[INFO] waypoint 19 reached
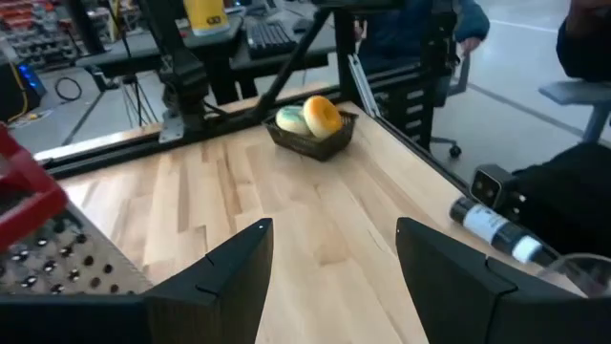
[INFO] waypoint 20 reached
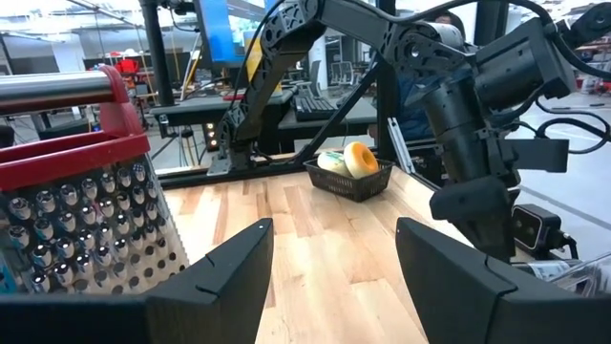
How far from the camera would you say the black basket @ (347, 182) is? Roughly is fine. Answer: 56cm
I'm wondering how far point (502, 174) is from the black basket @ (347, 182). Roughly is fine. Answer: 28cm
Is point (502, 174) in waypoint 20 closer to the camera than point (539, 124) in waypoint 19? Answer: Yes
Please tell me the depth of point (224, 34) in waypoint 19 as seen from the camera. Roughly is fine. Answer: 89cm
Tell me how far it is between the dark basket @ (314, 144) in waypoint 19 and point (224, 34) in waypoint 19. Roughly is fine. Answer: 56cm
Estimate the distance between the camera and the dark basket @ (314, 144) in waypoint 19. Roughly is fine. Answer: 53cm
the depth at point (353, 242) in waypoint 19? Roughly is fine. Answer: 39cm
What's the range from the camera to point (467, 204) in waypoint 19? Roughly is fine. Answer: 37cm
